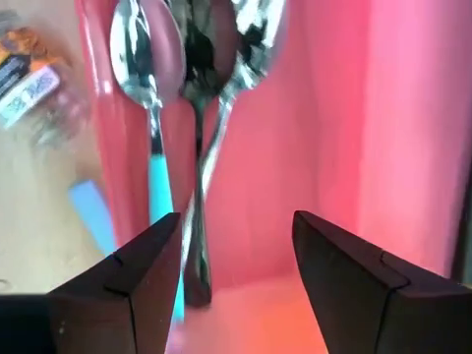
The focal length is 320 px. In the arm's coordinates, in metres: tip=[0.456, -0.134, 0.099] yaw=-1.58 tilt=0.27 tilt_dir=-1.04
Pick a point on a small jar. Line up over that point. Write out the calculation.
Small jar: pixel (9, 73)
Going straight down, the gripper lands at: (196, 172)
Offset right in the image ≈ -0.085 m
Offset up in the image ≈ 0.054 m
Image right, in the arm's axes = (cos(yaw), sin(yaw)) = (cos(-1.58), sin(-1.58)) = (-0.009, -1.000)
Image up, in the arm's axes = (-sin(yaw), cos(yaw)) = (1.000, -0.009)
Move = offset right × image right + offset up × image up = -0.085 × (-0.009, -1.000) + 0.054 × (1.000, -0.009) = (0.055, 0.085) m
Goal = tip + move = (0.456, -0.134) + (0.055, 0.085) = (0.511, -0.049) m
Length of the move = √(0.055² + 0.085²) = 0.101 m
Lined up before moving (within 0.02 m)? 0.101 ≥ 0.02, so no
